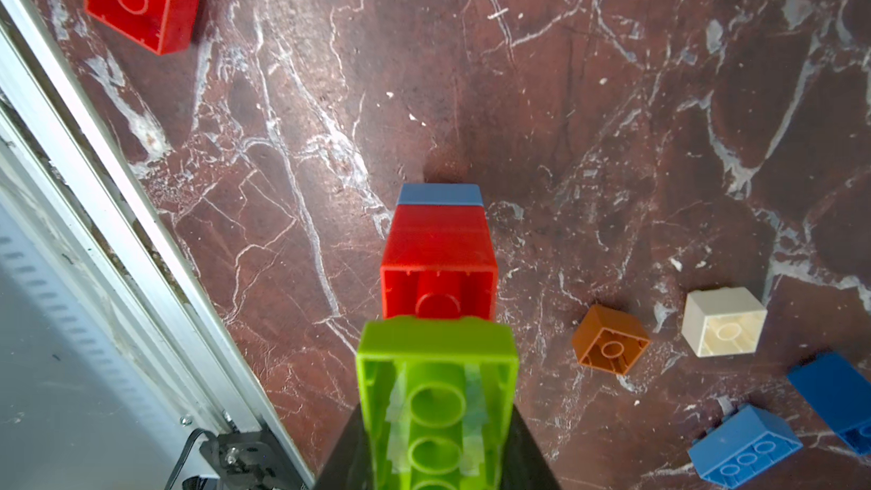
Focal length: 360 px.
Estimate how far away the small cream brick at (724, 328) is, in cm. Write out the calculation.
Physical size ≈ 3.7 cm
Edge pixels: (721, 289), (726, 354)
Size in pixels = √((726 - 721)² + (354 - 289)²) = 65 px
Depth = focal length · physical size / size in pixels = 360 · 3.7 / 65 = 20.5 cm
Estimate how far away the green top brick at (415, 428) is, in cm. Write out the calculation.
Physical size ≈ 3.1 cm
Edge pixels: (365, 428), (508, 428)
Size in pixels = 508 - 365 = 143 px
Depth = focal length · physical size / size in pixels = 360 · 3.1 / 143 = 7.8 cm
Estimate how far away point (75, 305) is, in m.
0.257
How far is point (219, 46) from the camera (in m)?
0.175
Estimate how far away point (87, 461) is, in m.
0.357
